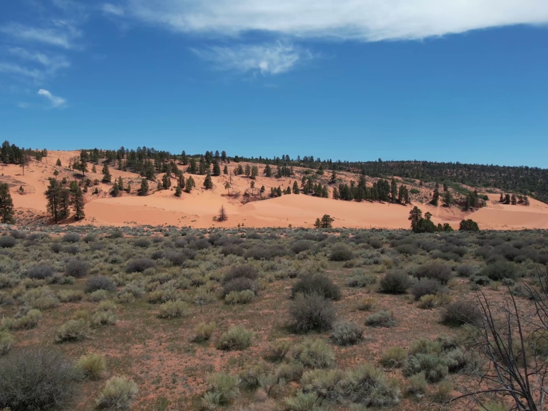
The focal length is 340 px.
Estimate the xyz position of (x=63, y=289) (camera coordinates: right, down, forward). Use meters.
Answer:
(-8.06, 3.22, 12.52)

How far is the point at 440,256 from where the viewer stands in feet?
62.3

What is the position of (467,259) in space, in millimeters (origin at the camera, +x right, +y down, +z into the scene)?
(10133, 2857, 18826)

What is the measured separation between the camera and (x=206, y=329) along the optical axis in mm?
8776

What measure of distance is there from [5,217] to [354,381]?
6771 centimetres

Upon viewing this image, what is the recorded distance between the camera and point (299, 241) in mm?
23999

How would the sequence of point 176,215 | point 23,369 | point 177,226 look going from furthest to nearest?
1. point 176,215
2. point 177,226
3. point 23,369

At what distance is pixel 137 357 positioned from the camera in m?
7.73

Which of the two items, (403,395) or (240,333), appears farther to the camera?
(240,333)

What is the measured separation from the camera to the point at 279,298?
12.1 metres

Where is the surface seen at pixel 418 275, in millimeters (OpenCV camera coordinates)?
(5759, 2854, 14264)

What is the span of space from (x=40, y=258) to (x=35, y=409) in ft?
50.6

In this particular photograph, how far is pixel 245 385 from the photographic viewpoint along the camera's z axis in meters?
6.45

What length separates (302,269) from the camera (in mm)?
16148

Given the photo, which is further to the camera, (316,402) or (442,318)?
(442,318)

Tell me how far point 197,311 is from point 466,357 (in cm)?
729

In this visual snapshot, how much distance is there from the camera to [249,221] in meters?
66.9

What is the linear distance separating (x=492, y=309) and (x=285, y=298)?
20.1 ft

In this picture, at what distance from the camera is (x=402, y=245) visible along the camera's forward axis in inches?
840

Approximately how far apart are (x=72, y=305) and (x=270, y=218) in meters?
60.9

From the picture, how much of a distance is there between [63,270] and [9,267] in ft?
7.31

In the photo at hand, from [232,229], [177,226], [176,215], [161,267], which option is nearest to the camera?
[161,267]

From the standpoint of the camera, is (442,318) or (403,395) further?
(442,318)
